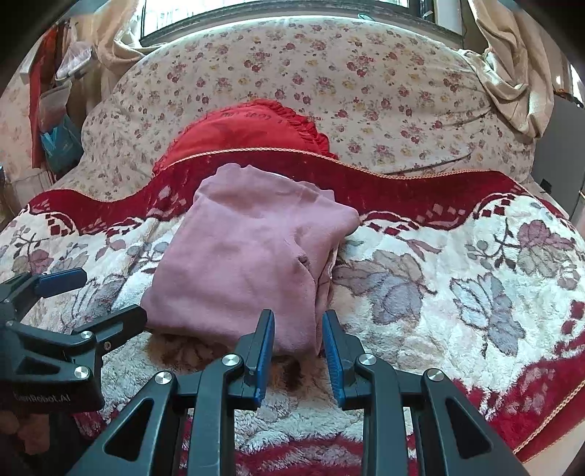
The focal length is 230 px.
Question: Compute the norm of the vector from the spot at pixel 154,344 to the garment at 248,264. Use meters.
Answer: 0.128 m

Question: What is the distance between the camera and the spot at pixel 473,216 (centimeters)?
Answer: 35.8 cm

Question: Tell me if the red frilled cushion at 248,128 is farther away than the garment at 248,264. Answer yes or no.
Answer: Yes

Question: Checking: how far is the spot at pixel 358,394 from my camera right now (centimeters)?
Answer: 6.4 cm

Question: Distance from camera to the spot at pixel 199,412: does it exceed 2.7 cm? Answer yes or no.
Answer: Yes

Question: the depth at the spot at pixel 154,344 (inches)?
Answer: 7.1 in

